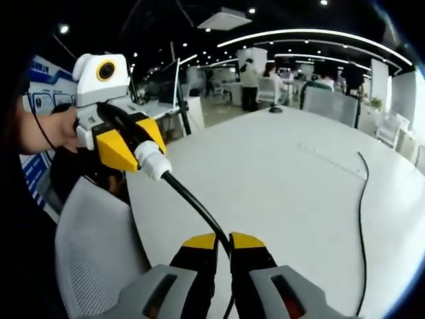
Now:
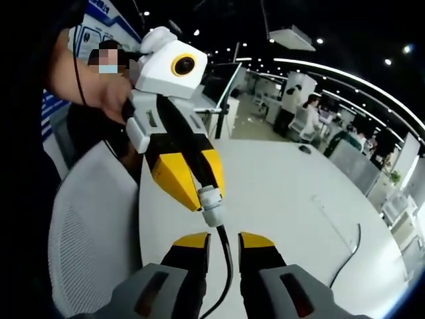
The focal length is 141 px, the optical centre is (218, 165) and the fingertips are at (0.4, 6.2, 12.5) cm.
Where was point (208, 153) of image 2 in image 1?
[142, 122]
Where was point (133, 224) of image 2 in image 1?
[137, 242]
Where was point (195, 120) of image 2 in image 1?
[131, 107]
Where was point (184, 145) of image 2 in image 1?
[119, 124]
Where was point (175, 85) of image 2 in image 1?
[106, 89]
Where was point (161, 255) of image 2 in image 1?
[169, 257]
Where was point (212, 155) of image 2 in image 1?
[147, 123]
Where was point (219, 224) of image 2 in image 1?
[160, 172]
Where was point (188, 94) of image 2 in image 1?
[121, 92]
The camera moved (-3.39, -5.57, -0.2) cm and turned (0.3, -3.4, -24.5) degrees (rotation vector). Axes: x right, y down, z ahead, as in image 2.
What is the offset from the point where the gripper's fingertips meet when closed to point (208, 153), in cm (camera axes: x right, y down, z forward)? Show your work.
Same point in image 1: (142, 122)
Lens distortion: too large to triangulate
Depth ≈ 13.5 cm
Right of the camera = (x - centre x) × depth / focal length = (208 - 218) × 13.5 / 141 = -1.0 cm
Down from the camera = (y - centre y) × depth / focal length = (153 - 165) × 13.5 / 141 = -1.1 cm
Offset = (right, down, depth) - fingertips = (-1.0, -1.1, 13.5) - (0.4, 6.2, 12.5) = (-1.4, -7.3, 1.0) cm
Between the fingers? no
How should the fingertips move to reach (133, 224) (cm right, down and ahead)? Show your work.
Same point in image 1: (137, 242)
Lens distortion: too large to triangulate
Depth ≈ 27.3 cm
Right of the camera ≈ -20.5 cm
Down from the camera ≈ 14.4 cm
Offset = (right, down, depth) - fingertips = (-20.5, 14.4, 27.3) - (0.4, 6.2, 12.5) = (-20.9, 8.2, 14.8) cm
Between the fingers? no
